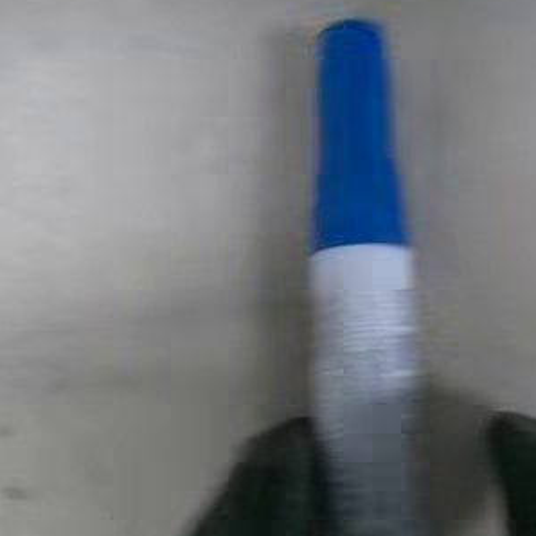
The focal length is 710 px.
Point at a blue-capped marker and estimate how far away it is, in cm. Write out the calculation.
Position in the image: (362, 342)
Edges: (313, 416), (419, 412)
Span in pixels = sqrt((419 - 313)**2 + (416 - 412)**2) = 106 px
Actual span ~ 1.3 cm
Depth = focal length * actual span / span in pixels = 710 * 1.3 / 106 = 8.7 cm
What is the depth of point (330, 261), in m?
0.086
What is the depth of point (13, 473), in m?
0.096
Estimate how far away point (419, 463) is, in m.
0.098
